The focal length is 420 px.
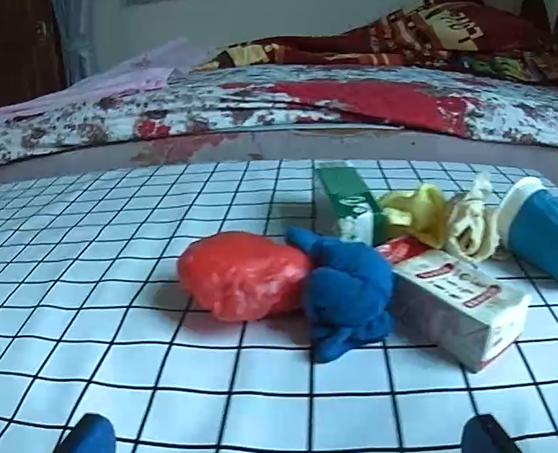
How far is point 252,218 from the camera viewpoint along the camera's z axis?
0.423m

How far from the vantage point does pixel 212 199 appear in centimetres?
47.6

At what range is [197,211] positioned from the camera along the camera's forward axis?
1.469 ft

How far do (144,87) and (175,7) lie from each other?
4.227 ft

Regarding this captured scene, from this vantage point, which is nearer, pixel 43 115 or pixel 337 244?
pixel 337 244

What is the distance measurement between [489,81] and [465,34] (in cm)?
29.6

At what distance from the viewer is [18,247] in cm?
40.1

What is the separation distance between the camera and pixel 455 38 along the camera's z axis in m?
1.261

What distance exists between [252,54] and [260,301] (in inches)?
50.17

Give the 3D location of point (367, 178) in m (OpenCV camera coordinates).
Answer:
(0.109, -0.062, 0.511)

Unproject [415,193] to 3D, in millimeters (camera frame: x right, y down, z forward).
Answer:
(99, -26, 294)

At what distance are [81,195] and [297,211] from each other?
0.304m

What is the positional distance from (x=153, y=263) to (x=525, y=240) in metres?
0.316

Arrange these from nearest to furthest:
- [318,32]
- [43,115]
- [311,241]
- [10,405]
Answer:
[10,405], [311,241], [43,115], [318,32]

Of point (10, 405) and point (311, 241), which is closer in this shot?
point (10, 405)

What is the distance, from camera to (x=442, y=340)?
0.230 m

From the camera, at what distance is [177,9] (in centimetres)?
186.3

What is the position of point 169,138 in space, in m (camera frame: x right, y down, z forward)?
(-0.176, -0.148, 0.652)

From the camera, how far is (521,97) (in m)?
0.686

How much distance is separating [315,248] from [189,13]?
199.8 centimetres

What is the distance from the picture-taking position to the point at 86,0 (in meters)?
1.730

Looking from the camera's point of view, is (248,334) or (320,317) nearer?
(320,317)

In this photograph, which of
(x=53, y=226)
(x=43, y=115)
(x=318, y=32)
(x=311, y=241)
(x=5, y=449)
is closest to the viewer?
(x=5, y=449)
